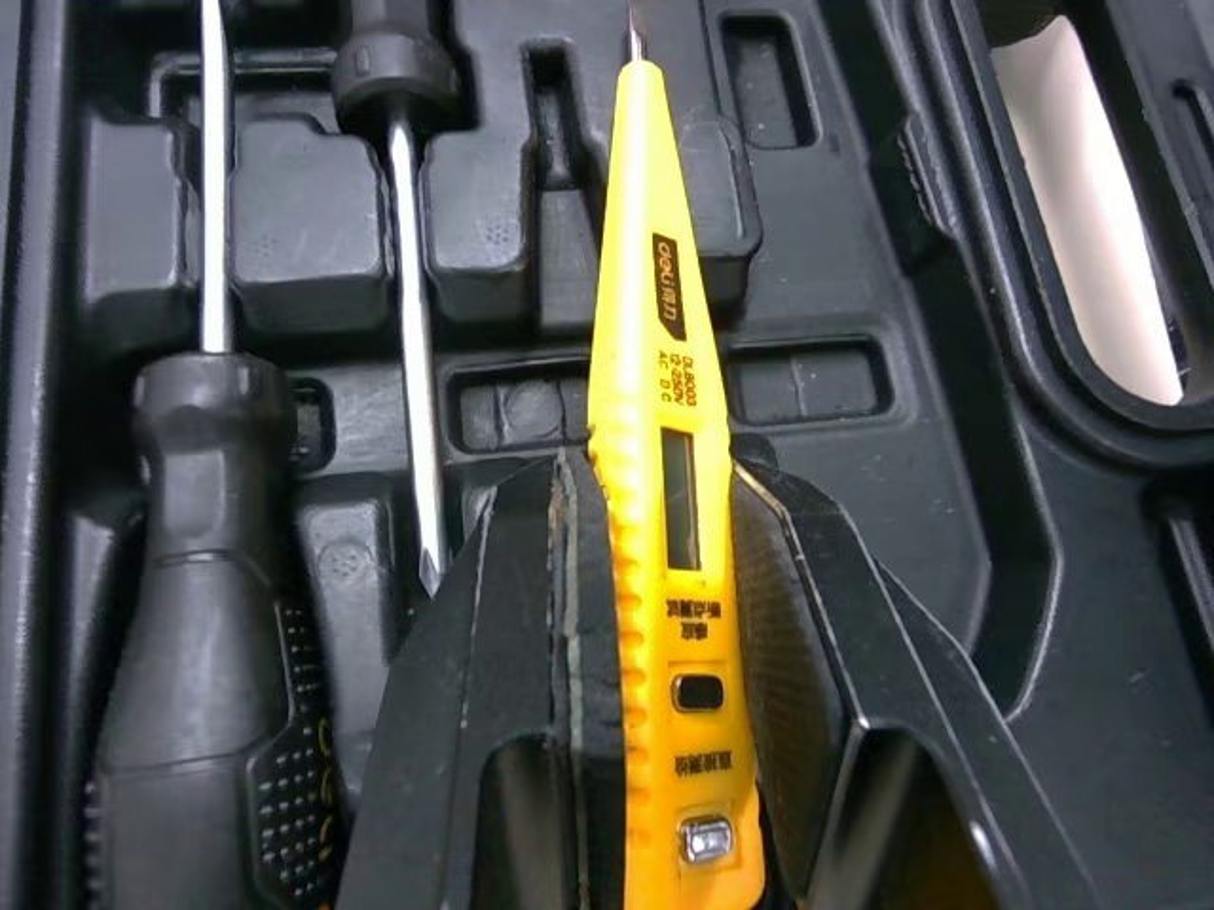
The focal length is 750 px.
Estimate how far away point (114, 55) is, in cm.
11.2
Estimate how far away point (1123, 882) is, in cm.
10.1
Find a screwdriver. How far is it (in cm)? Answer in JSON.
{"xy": [213, 791], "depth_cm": 7.7}
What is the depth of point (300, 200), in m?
0.104
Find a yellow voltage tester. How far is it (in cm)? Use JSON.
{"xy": [659, 431], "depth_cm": 9.0}
